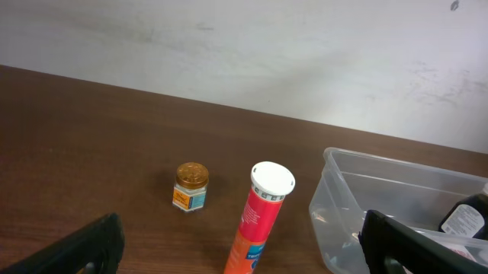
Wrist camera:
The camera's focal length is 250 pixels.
> Relative to the point where the closed fingertips meet, find the position of the dark bottle along the camera axes x right, y down, z forward. Give the answer in cm.
(31.0, 8.4, 24.7)
> What would the camera-frame (x right, y down, z forward) coordinates of the small gold-lidded jar be, in cm, if you shifted the origin to the gripper's fingertips?
(-6.2, 0.9, 20.7)
